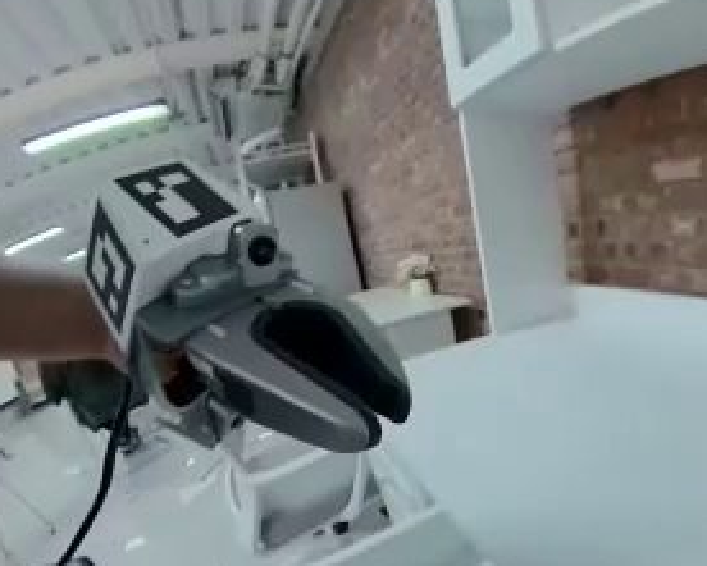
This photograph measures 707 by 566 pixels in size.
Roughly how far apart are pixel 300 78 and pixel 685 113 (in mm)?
3740

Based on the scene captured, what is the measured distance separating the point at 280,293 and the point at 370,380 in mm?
75

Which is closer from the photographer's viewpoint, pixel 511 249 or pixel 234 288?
pixel 234 288

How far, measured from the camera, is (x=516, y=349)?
2.399 feet

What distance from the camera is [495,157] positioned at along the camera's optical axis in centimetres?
87.1

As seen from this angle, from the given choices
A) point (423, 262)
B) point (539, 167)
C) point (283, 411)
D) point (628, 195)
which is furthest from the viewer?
point (423, 262)

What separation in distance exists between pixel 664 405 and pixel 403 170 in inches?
71.39

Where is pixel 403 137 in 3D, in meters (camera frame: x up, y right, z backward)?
(0.705, 0.209, -1.947)

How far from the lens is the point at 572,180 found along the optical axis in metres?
0.92

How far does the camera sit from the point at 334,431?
0.17 m

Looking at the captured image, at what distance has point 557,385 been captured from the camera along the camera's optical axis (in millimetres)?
520

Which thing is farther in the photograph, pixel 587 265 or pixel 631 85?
pixel 587 265

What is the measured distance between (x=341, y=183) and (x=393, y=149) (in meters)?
1.12

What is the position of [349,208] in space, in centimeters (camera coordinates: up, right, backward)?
(55.8, -3.6, -315.8)

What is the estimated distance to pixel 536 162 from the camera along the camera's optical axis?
891 mm

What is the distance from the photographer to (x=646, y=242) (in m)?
0.71

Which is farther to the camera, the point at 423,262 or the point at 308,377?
the point at 423,262

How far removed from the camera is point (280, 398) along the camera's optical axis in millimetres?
174

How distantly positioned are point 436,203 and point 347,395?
1.66 meters

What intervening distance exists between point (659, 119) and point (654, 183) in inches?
5.28

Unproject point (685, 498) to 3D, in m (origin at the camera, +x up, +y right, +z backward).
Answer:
(-0.178, 0.279, -0.217)

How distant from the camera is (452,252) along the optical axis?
1.70 m

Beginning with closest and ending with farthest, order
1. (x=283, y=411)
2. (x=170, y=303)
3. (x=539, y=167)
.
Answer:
1. (x=283, y=411)
2. (x=170, y=303)
3. (x=539, y=167)
